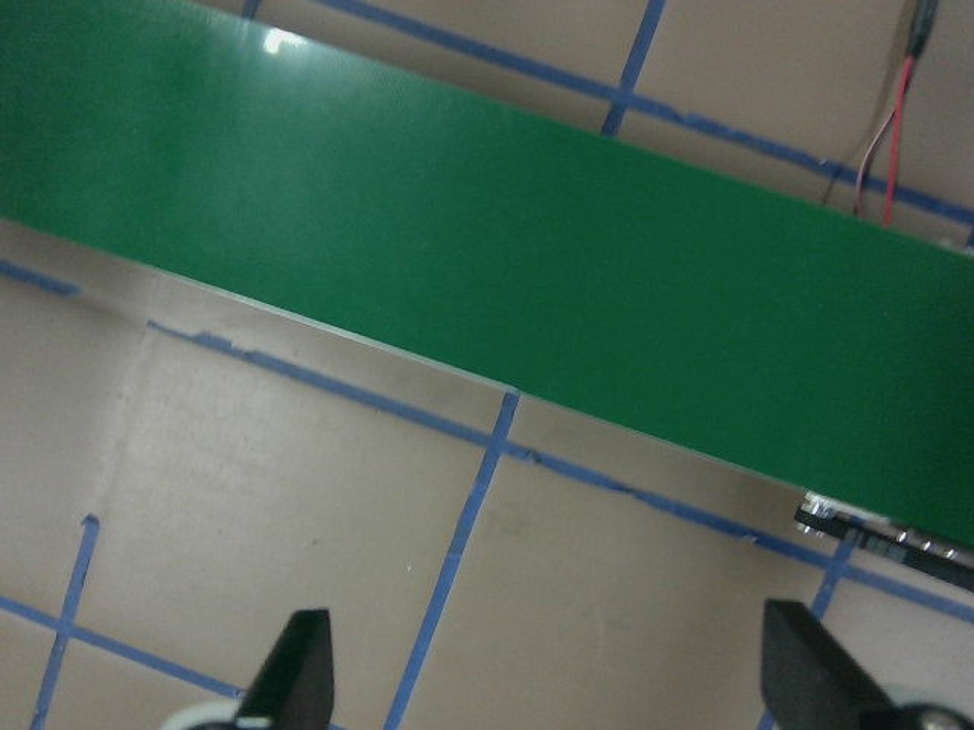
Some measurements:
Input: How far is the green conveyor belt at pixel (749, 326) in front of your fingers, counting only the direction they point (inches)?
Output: 8.7
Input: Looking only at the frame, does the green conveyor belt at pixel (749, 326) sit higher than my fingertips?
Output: yes
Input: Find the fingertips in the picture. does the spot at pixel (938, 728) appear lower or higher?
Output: lower
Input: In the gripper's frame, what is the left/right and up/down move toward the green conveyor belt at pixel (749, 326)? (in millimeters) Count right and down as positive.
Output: 125, -59
